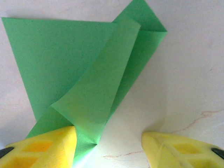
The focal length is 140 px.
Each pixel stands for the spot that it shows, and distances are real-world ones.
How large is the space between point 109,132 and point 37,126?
0.164ft

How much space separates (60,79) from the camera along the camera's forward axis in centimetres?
7.8

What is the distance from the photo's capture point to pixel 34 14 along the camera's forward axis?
0.064 m

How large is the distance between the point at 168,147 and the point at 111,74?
0.044 metres

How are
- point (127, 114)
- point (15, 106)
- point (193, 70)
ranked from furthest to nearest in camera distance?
point (15, 106), point (127, 114), point (193, 70)

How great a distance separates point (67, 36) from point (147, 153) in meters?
0.083

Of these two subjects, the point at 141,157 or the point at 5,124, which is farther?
the point at 5,124

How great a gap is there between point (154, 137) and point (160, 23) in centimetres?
6.1

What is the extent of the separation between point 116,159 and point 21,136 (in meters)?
0.093

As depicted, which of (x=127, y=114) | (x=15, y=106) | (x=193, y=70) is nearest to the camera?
(x=193, y=70)

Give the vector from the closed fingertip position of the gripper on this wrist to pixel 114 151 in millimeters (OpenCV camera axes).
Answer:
(1, 16, 8)

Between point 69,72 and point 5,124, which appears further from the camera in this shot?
point 5,124

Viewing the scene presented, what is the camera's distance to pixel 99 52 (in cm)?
6.2

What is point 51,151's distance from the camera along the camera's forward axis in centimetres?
6.1

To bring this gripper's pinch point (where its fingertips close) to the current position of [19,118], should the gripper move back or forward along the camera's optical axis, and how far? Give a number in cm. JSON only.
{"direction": "forward", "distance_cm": 2.0}

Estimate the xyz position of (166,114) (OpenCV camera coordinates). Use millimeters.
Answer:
(29, 17, 73)

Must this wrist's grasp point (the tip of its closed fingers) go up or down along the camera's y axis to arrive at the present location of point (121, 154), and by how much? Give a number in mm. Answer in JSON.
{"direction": "down", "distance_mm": 19}

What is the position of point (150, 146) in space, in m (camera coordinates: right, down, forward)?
(0.024, 0.038, 0.082)

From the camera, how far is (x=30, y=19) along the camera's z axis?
0.065 meters

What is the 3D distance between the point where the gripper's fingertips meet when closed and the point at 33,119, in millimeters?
65

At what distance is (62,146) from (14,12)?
0.232 ft

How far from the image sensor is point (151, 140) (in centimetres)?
8.0

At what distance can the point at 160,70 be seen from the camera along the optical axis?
62mm

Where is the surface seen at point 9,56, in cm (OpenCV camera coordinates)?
(-6.1, -1.7, 8.2)

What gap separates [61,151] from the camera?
69 mm

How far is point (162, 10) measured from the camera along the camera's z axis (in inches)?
1.98

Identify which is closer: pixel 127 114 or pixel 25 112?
pixel 127 114
